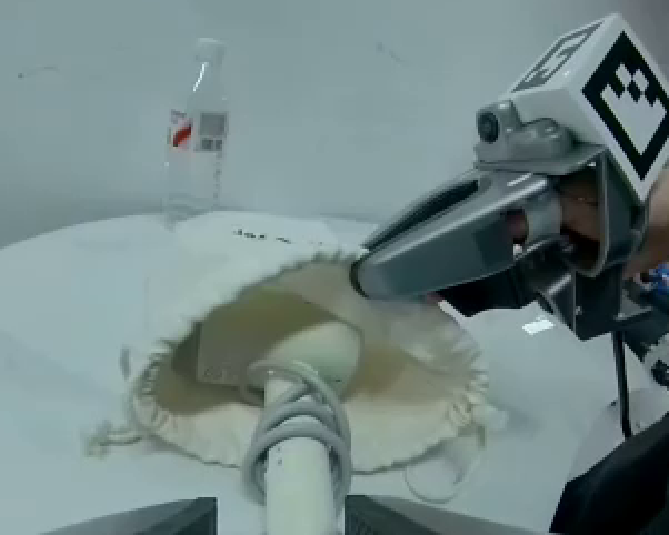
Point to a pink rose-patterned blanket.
I'd need a view that shows the pink rose-patterned blanket, and this one doesn't.
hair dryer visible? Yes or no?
Yes.
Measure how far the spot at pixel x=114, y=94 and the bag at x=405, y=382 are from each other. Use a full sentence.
The distance from the spot at pixel x=114, y=94 to the bag at x=405, y=382 is 463 mm.
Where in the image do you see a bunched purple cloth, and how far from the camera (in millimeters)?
I don't see the bunched purple cloth anywhere in the frame.
